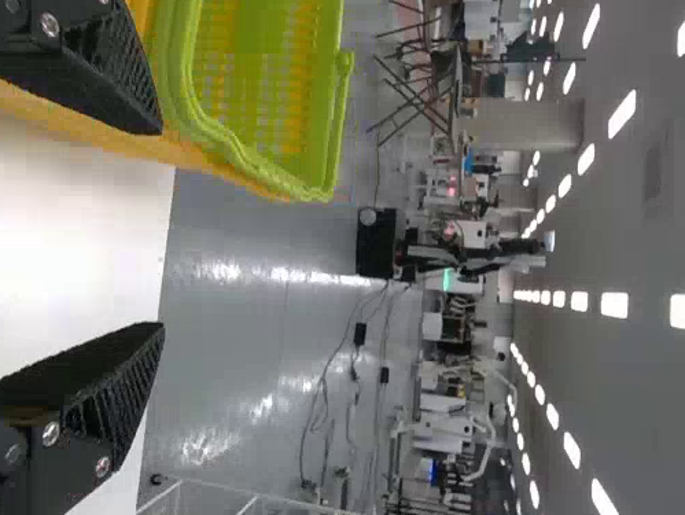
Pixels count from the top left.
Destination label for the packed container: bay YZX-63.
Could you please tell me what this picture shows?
It is a sideways view from a gripper with two black ribbed fingers, showing a bright green and yellow plastic basket by a white surface, with a large workshop-like room beyond.
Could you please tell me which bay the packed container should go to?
Bay YZX-63
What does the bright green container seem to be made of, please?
Plastic
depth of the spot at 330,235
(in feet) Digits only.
12.5
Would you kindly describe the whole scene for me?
The image is turned on its side and shows a large indoor space with a shiny grey floor and rows of bright ceiling lights. Black gripper fingers, a white surface and a green and yellow basket are in the foreground. Cables lie on the floor, and the background is full of equipment, tables and other clutter.
